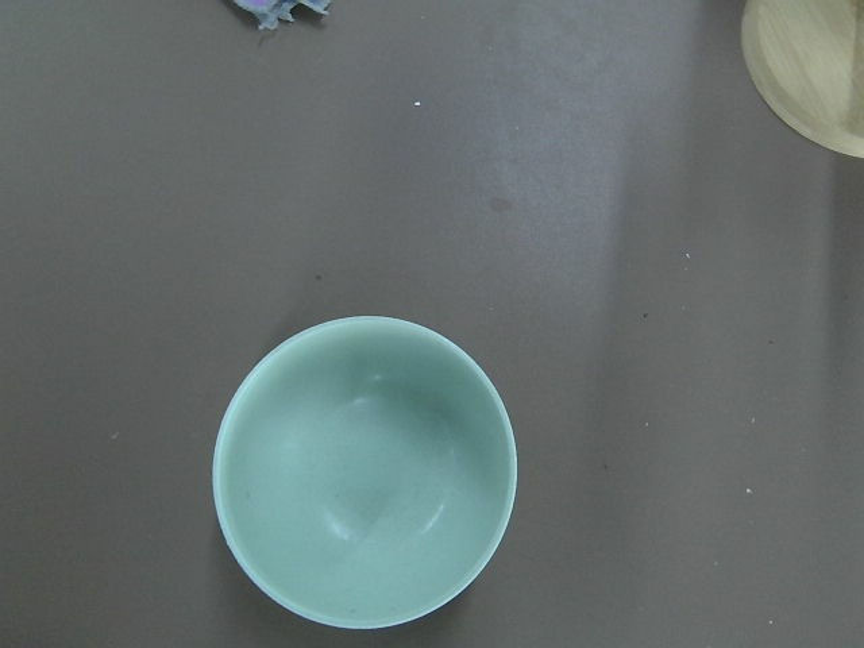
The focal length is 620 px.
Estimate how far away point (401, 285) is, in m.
0.352
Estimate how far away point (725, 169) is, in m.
0.366
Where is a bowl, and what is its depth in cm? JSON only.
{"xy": [365, 458], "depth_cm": 32.7}
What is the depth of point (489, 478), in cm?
29.4
